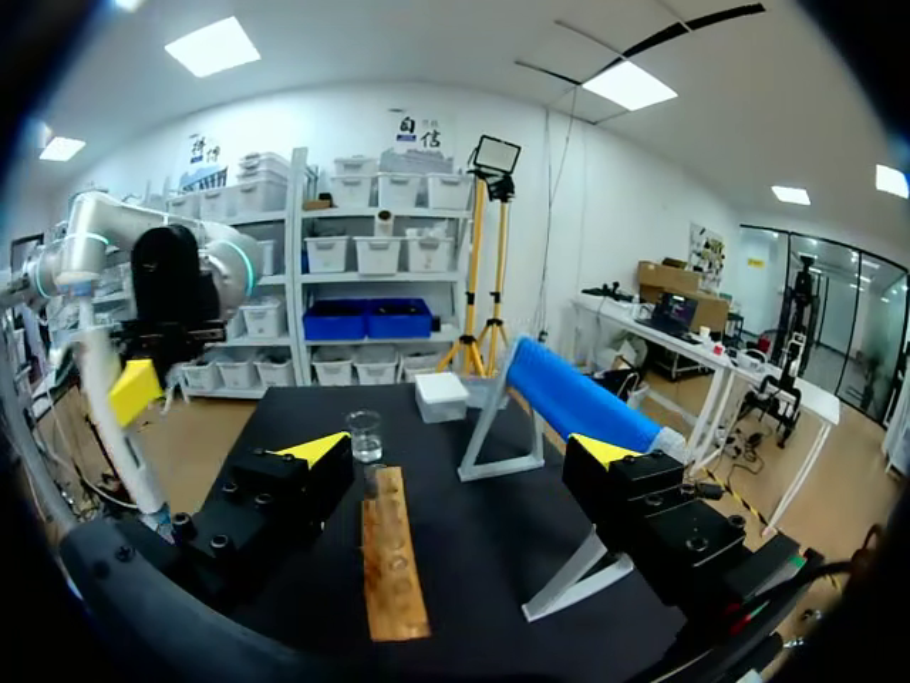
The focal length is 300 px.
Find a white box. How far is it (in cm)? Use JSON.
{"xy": [442, 396], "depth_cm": 66.0}
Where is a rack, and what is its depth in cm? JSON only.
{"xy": [391, 558], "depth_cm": 24.8}
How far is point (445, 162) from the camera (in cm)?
217.1
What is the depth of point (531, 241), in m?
2.547
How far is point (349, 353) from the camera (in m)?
2.190
